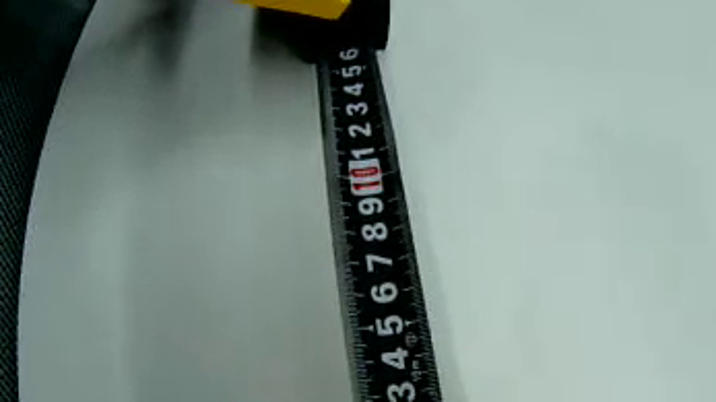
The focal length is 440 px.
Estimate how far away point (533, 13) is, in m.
0.177
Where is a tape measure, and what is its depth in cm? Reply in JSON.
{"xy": [399, 394], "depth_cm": 11.0}
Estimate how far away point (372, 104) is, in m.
0.143
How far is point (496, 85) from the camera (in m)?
0.163
